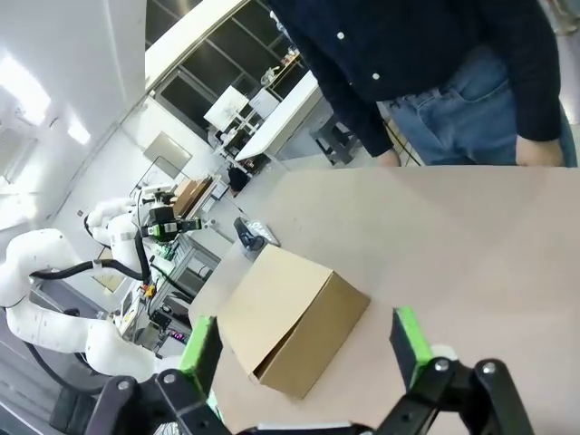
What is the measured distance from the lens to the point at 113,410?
77mm

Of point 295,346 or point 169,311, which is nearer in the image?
point 295,346

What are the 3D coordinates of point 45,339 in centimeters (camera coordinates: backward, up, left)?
(-63.4, -29.2, 62.2)

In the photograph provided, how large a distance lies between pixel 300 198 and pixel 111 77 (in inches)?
150.62

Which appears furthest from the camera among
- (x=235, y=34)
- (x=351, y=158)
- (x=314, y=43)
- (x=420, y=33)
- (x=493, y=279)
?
(x=235, y=34)

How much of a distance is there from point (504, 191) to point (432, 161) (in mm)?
303

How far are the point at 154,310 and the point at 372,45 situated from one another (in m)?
2.20

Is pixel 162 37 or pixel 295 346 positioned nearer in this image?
pixel 295 346

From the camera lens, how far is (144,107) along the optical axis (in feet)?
17.96

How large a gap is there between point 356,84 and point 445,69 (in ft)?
0.59

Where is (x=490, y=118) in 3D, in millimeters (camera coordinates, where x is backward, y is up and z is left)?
(-483, 189, -356)

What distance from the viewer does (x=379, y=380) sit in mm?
359

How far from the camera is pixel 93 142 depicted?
15.411 feet

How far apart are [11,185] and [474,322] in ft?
12.72

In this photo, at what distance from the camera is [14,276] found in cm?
59.9

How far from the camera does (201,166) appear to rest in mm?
5960

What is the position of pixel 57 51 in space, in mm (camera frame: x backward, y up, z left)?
(-1879, 1389, 1856)

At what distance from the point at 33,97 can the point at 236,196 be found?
3.22 meters

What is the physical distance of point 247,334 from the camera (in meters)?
0.48

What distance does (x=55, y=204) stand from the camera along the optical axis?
187.19 inches

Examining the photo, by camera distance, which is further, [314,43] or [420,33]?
[314,43]

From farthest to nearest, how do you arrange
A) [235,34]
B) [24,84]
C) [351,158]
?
[235,34] > [351,158] > [24,84]

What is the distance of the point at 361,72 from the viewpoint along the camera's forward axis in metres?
0.53
